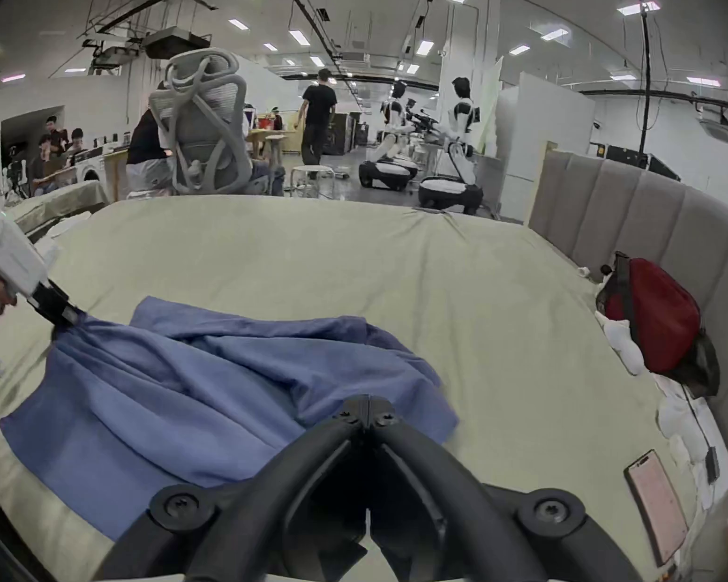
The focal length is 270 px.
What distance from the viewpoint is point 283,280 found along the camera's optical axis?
18.07 inches

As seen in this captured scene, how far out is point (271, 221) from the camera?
2.341ft

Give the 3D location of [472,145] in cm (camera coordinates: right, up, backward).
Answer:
(118.7, 159.3, -249.4)

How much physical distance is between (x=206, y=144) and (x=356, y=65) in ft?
23.49

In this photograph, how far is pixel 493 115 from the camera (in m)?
2.70

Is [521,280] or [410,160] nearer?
[521,280]

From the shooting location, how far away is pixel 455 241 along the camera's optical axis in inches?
27.46

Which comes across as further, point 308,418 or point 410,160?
point 410,160

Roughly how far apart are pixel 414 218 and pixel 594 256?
23.04 inches

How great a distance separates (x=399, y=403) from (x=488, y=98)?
397.7 centimetres

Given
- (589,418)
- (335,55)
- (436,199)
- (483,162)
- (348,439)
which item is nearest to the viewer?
(348,439)

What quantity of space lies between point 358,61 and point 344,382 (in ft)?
26.81

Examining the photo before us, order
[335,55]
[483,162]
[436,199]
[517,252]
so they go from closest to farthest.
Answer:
[517,252]
[436,199]
[483,162]
[335,55]

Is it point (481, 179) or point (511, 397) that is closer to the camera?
point (511, 397)

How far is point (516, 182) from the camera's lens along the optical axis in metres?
2.48

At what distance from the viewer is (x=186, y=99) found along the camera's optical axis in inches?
29.62

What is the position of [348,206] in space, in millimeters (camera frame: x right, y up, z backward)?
(-57, 291, -895)

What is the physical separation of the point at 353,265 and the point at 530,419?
15.94 inches

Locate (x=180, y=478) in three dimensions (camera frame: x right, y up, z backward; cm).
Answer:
(-16.7, -17.1, -16.4)

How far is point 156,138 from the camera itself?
109.3 cm

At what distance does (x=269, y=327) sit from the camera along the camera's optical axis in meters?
0.33

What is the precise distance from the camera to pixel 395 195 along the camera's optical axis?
10.866 feet

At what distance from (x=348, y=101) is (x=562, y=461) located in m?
7.67
